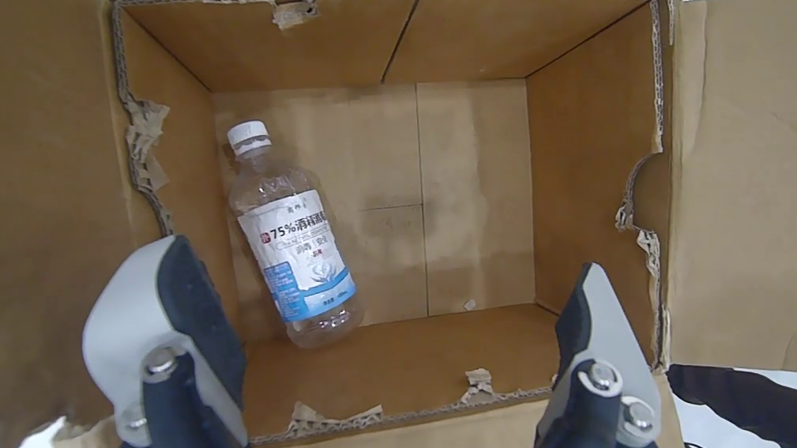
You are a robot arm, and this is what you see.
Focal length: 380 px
Query: Tell me how long the bottle near (x=276, y=205) is, end to end. [inches]
Result: Somewhere around 7.1 inches.
Query: Tell me if the bottle near (x=276, y=205) would slide into a 4 inches opening without touching the sides. Write 1 for yes and 0 for no.
Result: 1
Query: Depth to the bottle near (x=276, y=205), please. [inches]
Result: Maybe 10.7 inches.
